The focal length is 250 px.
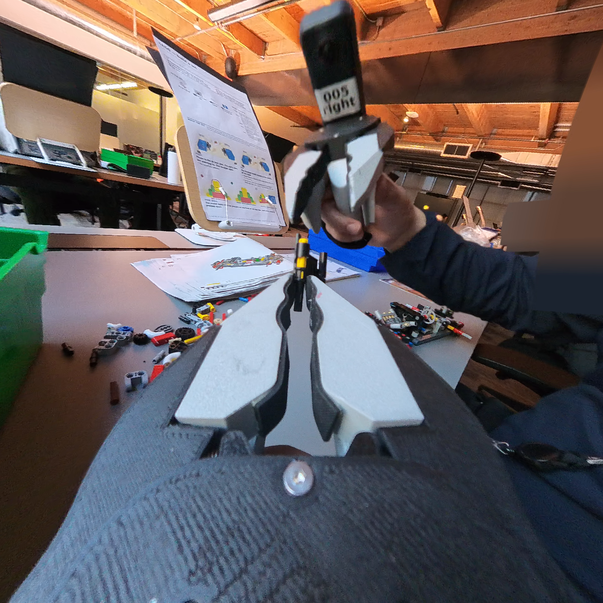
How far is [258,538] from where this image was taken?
0.139 feet

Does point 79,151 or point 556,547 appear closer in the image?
point 556,547

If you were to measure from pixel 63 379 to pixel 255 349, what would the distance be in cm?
22.1

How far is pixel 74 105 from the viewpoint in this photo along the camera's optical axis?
119.4 centimetres

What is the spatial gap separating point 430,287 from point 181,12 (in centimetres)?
722.5

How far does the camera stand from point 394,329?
38.5cm

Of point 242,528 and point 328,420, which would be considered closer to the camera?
point 242,528

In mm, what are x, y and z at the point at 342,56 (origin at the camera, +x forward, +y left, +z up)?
(213, -34, 207)

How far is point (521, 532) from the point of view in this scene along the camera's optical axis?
0.046m

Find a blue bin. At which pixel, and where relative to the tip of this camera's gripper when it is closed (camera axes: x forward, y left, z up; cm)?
[345, 258], offset (69.3, -14.9, 13.0)

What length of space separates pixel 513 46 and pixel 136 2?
236.83 inches

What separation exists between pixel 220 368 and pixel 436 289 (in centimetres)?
37.4

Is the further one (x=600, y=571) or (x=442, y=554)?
(x=600, y=571)

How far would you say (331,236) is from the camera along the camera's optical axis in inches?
11.83

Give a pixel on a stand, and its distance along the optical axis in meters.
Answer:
(183,165), 0.547 meters

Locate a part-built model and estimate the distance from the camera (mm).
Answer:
(421, 321), 393 mm

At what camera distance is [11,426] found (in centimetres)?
16.6

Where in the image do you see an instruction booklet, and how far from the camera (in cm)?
[222,270], 48.6 cm

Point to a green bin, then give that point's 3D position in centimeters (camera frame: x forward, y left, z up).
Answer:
(19,293), at (17.1, 19.0, 0.5)

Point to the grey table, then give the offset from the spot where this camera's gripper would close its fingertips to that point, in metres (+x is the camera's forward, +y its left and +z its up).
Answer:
(98, 293), offset (0.184, 0.270, -0.005)

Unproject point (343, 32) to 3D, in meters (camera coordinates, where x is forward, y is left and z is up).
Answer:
(0.199, -0.033, 0.212)

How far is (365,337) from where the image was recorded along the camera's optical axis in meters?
0.090

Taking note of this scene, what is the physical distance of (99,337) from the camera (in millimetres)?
260
